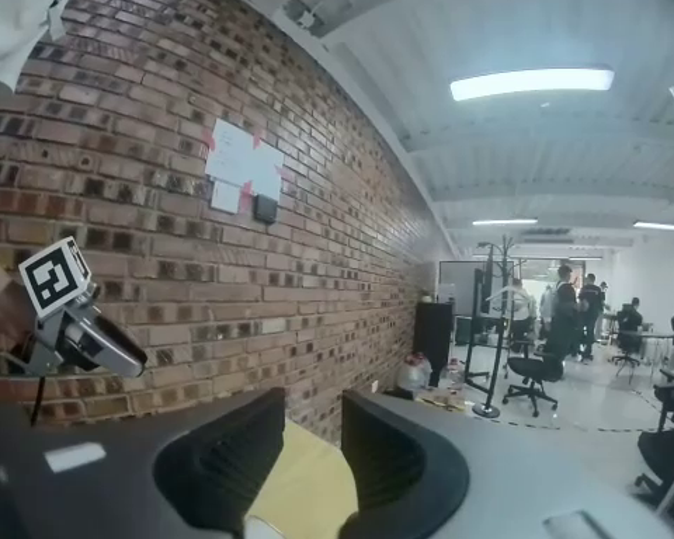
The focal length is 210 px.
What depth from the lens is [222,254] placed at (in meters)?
0.595

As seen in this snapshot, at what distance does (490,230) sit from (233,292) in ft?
17.133

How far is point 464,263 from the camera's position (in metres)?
3.123

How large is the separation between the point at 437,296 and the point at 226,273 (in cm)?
307.9

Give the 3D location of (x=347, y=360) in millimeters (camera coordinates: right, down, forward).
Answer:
(69, 531, 1185)

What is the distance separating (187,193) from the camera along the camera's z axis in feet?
1.642

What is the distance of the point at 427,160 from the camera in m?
2.672

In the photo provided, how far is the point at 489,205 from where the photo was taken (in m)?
3.349

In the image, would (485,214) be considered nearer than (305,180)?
No

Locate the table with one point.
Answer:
(313, 511)

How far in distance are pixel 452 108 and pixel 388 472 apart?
2616 mm

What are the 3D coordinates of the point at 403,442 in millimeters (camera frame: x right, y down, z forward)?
(26, 61, 61)

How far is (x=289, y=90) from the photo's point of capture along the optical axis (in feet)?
2.690

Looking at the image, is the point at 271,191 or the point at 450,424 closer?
the point at 450,424

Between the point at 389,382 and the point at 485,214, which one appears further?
the point at 485,214

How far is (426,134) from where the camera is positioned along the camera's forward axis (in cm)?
217.6

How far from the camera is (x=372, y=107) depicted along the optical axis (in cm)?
156.7

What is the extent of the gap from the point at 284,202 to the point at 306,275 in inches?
12.51
